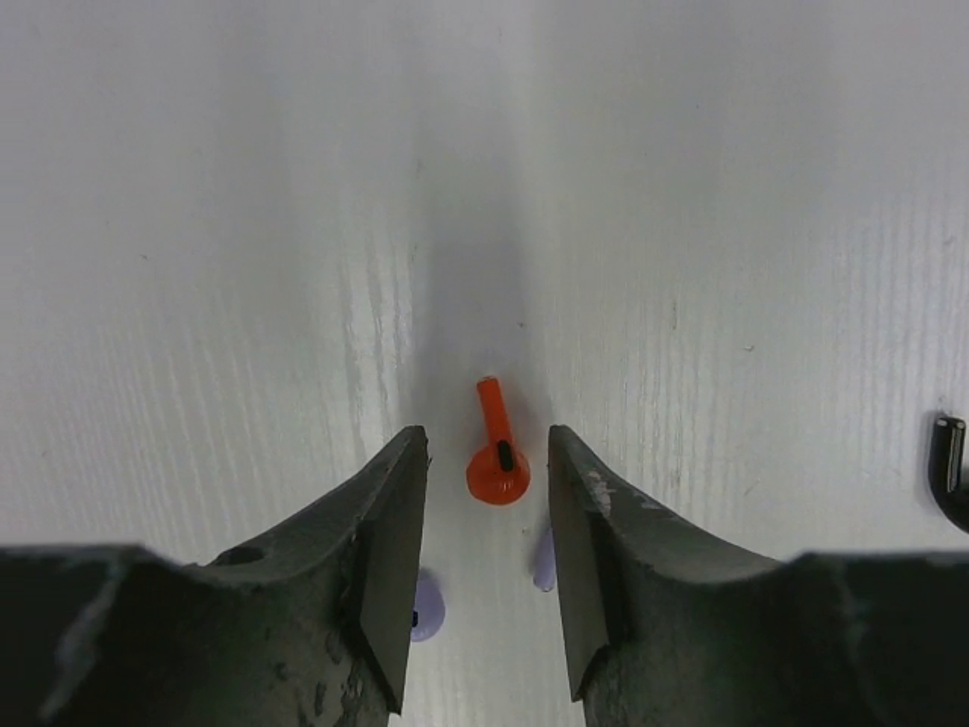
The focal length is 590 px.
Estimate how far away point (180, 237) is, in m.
0.145
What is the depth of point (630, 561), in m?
0.069
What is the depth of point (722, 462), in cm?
15.6
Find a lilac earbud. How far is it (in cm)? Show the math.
Position in the image: (429, 602)
Endpoints: (426, 639), (431, 575)
Span in pixels = √((431 - 426)² + (639 - 575)²) = 64 px
True span ≈ 1.7 cm
Depth = focal length × true span / span in pixels = 590 × 1.7 / 64 = 15.7 cm
